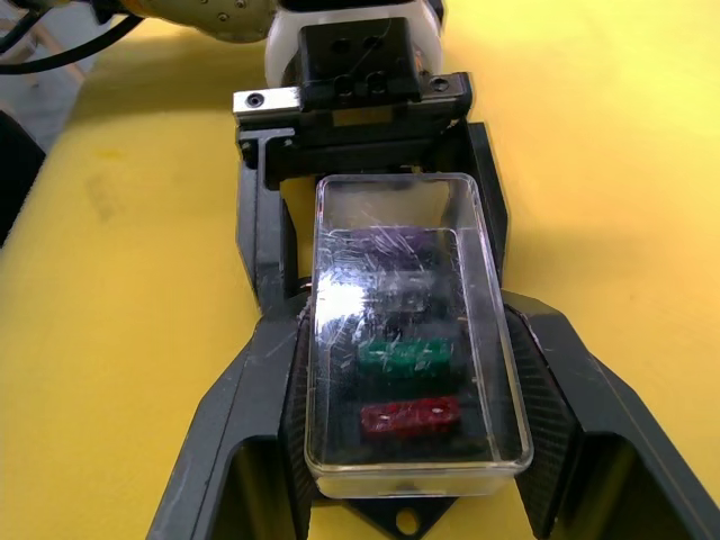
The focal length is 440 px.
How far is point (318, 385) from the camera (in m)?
0.078
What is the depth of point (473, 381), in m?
0.078
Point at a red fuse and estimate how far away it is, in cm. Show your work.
Pixel: (431, 415)
Edge pixels: (361, 423), (459, 413)
Size in the image = sqrt((459 - 361)**2 + (423 - 413)**2) = 99 px
Physical size ~ 1.7 cm
Distance from the camera = focal length * physical size / size in the image = 440 * 1.7 / 99 = 7.6 cm
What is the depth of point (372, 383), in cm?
7.9
